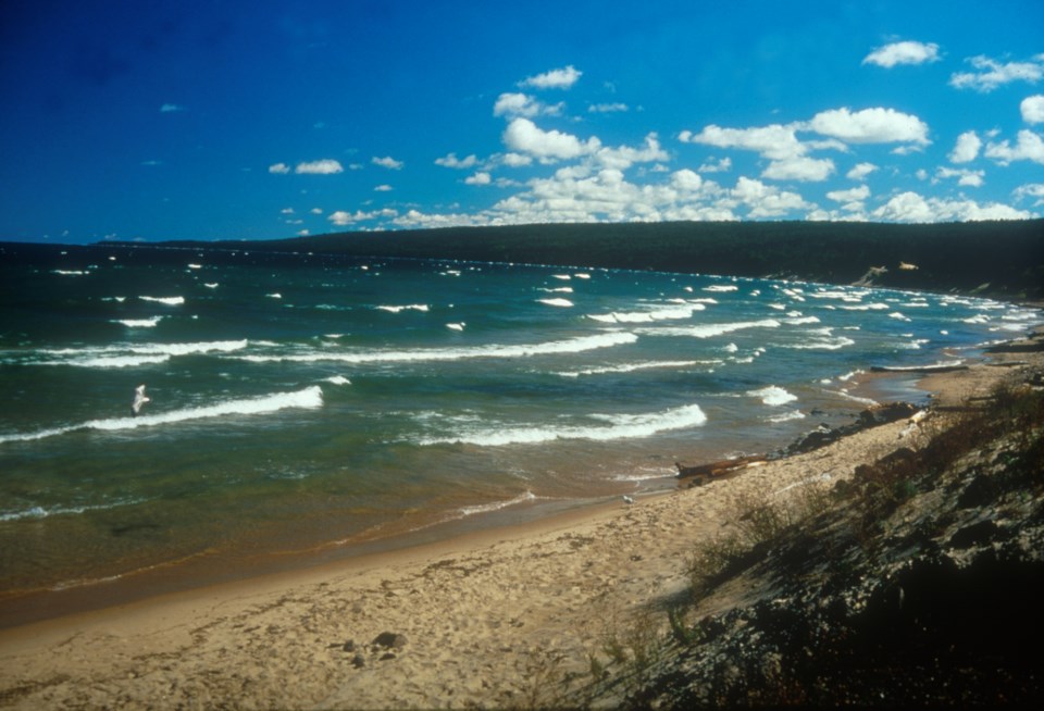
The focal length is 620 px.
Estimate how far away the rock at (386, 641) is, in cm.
644.1
